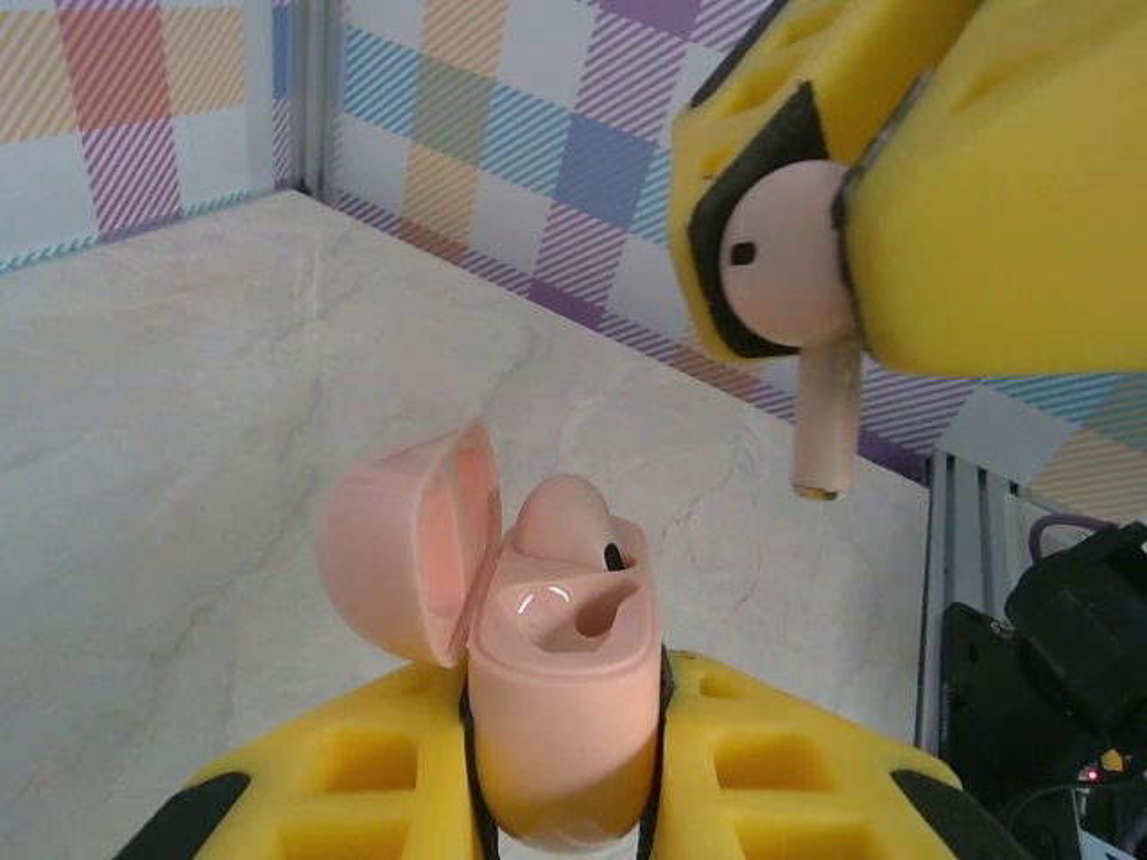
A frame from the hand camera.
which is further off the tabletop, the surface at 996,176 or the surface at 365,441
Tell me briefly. Of the surface at 996,176 and the surface at 365,441, the surface at 996,176 is higher.
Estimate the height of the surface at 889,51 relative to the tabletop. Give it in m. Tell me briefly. Relative to the tabletop, the height of the surface at 889,51 is 0.323 m.
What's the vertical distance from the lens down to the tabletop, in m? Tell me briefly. The lens's height over the tabletop is 0.328 m.
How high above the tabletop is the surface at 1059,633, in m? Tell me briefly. Relative to the tabletop, the height of the surface at 1059,633 is 0.110 m.
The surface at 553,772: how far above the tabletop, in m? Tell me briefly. Measured up from the tabletop, the surface at 553,772 is at 0.265 m.
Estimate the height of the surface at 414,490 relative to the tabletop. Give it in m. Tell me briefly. The surface at 414,490 is 0.280 m above the tabletop.
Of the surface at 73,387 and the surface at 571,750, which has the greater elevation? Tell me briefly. The one that's higher is the surface at 571,750.
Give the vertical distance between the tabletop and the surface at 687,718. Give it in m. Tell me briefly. Measured up from the tabletop, the surface at 687,718 is at 0.268 m.
